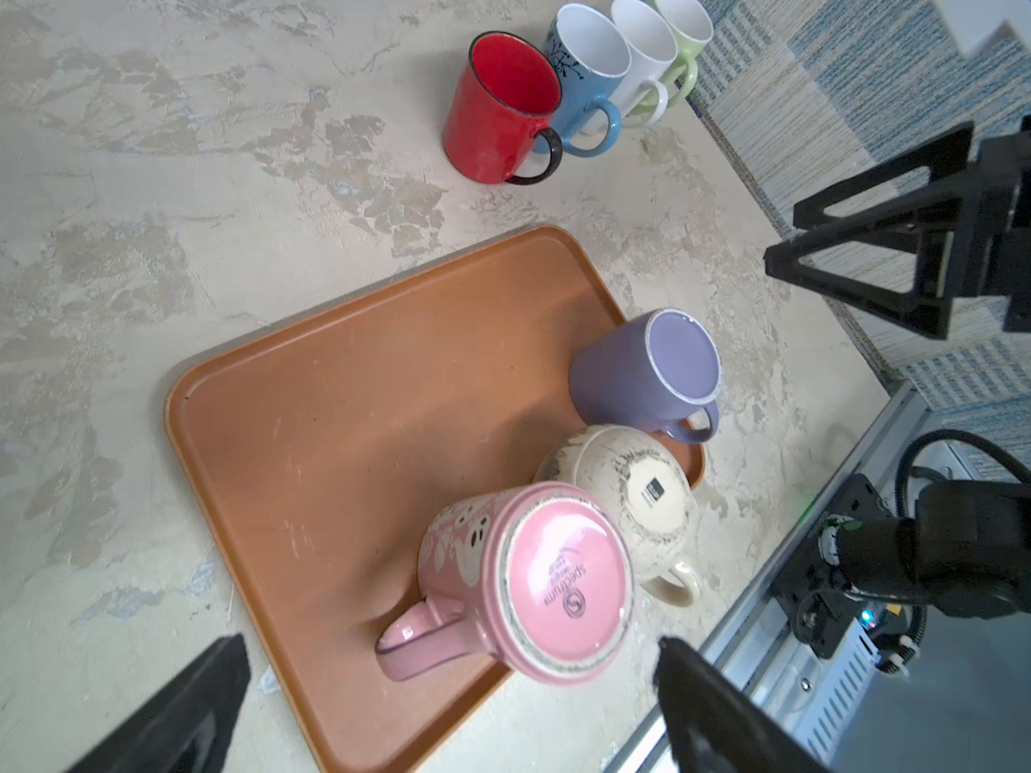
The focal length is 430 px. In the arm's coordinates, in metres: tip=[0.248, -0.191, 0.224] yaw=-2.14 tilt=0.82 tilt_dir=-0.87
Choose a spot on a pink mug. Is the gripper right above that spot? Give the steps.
Pink mug: at (525, 562)
Where the gripper would land: (348, 557)
Error right in the picture ≈ 0.070 m
Error up in the picture ≈ 0.003 m
Picture right, in the arm's axes = (cos(yaw), sin(yaw)) = (cos(-2.14), sin(-2.14)) = (-0.539, -0.842)
Picture up, in the arm's axes = (-sin(yaw), cos(yaw)) = (0.842, -0.539)
Move = error right × picture right + error up × picture up = 0.070 × (-0.539, -0.842) + 0.003 × (0.842, -0.539) = (-0.035, -0.061) m
Goal = tip + move = (0.248, -0.191) + (-0.035, -0.061) = (0.213, -0.252) m
Length of the move = √((-0.035)² + (-0.061)²) = 0.070 m
Lined up (within 0.02 m)? 0.070 ≥ 0.02, so no
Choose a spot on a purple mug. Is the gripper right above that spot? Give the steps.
Purple mug: at (645, 377)
Where the gripper would land: (348, 557)
Error right in the picture ≈ 0.196 m
Error up in the picture ≈ 0.113 m
Picture right, in the arm's axes = (cos(yaw), sin(yaw)) = (cos(-2.14), sin(-2.14)) = (-0.539, -0.842)
Picture up, in the arm's axes = (-sin(yaw), cos(yaw)) = (0.842, -0.539)
Move = error right × picture right + error up × picture up = 0.196 × (-0.539, -0.842) + 0.113 × (0.842, -0.539) = (-0.010, -0.226) m
Goal = tip + move = (0.248, -0.191) + (-0.010, -0.226) = (0.238, -0.417) m
Length of the move = √((-0.010)² + (-0.226)²) = 0.226 m
Lined up (within 0.02 m)? 0.226 ≥ 0.02, so no
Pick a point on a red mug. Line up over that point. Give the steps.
Red mug: at (482, 143)
Where the gripper would land: (348, 557)
Error right in the picture ≈ 0.095 m
Error up in the picture ≈ 0.323 m
Picture right, in the arm's axes = (cos(yaw), sin(yaw)) = (cos(-2.14), sin(-2.14)) = (-0.539, -0.842)
Picture up, in the arm's axes = (-sin(yaw), cos(yaw)) = (0.842, -0.539)
Move = error right × picture right + error up × picture up = 0.095 × (-0.539, -0.842) + 0.323 × (0.842, -0.539) = (0.221, -0.254) m
Goal = tip + move = (0.248, -0.191) + (0.221, -0.254) = (0.469, -0.445) m
Length of the move = √(0.221² + (-0.254)²) = 0.337 m
Lined up already (within 0.02 m)? 0.337 ≥ 0.02, so no
